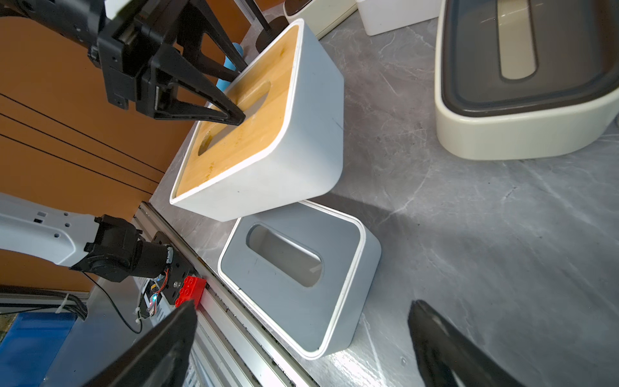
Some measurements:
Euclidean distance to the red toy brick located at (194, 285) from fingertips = 14 inches
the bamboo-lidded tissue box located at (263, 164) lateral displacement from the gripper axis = 1 inch to the left
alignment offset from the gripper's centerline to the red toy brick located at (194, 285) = 7 inches to the left and 8 inches down
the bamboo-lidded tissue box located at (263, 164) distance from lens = 5 inches
